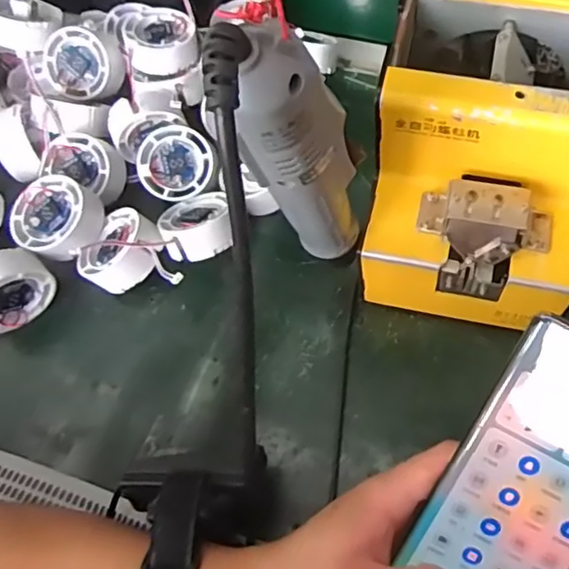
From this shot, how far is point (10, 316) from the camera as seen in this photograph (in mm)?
422

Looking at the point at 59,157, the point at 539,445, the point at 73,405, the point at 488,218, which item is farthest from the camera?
the point at 59,157

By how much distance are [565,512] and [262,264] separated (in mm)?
242

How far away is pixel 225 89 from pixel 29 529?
0.259m

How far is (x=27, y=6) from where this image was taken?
0.478m

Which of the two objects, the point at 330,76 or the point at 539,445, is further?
the point at 330,76

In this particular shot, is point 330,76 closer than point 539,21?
No

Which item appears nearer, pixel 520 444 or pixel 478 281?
pixel 520 444

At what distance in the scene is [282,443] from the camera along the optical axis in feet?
1.223

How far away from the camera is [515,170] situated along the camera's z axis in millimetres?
309

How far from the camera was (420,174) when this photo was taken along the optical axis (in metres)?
0.333

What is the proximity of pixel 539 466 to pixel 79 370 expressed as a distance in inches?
11.70

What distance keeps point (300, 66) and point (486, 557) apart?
23.6 cm

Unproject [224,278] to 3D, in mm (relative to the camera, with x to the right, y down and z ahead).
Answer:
(-39, -6, 417)

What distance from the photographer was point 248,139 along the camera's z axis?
20.1cm

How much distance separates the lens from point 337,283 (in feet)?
1.340

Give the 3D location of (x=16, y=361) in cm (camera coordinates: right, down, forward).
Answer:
(-17.7, 5.0, 43.1)

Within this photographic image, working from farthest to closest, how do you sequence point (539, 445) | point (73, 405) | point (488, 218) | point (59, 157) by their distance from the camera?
point (59, 157) → point (73, 405) → point (488, 218) → point (539, 445)

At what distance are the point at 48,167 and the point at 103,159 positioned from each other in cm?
4.1

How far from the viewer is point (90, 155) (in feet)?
1.446

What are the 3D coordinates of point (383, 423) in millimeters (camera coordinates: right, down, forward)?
(64, 86, 371)

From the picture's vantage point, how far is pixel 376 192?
341mm

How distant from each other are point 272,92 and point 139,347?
0.892ft
